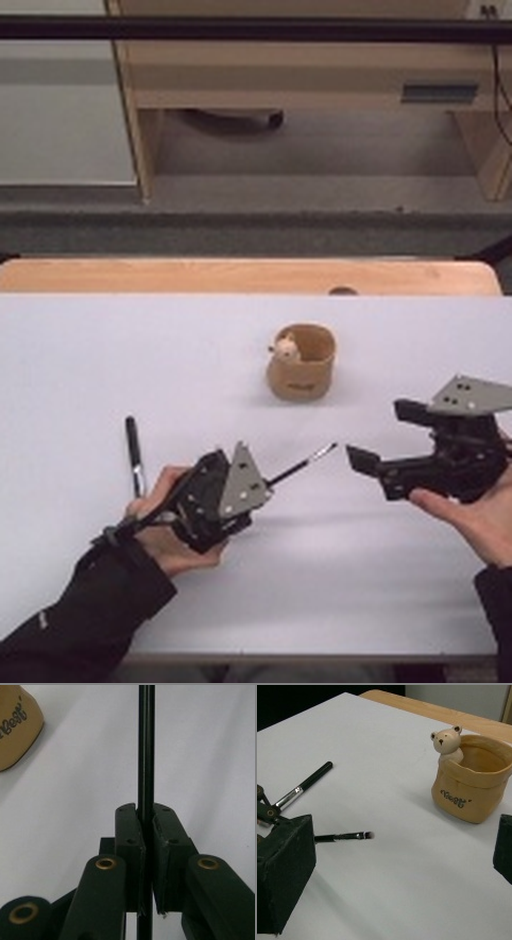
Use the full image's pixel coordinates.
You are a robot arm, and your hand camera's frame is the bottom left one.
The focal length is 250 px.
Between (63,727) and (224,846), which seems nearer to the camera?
(224,846)

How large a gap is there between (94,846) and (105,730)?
0.107 m

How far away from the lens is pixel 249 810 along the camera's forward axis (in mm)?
153

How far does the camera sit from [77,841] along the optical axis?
0.564 feet

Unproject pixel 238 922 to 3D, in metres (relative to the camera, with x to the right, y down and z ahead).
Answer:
(0.019, 0.019, 0.043)

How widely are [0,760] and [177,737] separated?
0.149 meters

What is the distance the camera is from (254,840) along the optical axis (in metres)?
0.144

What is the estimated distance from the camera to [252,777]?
163mm

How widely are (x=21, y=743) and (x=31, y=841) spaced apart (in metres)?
0.092

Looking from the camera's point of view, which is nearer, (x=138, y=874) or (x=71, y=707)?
(x=138, y=874)

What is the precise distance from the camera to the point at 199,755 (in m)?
0.181

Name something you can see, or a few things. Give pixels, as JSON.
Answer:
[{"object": "brush", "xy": [146, 741]}]

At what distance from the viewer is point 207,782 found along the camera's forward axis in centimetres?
16.9

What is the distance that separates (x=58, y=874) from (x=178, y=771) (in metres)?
0.108

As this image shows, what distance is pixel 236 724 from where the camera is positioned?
185 mm

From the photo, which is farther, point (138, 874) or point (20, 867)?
point (20, 867)

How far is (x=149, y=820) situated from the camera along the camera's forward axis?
0.271ft

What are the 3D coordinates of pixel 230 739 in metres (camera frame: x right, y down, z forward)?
(0.073, -0.052, 0.180)
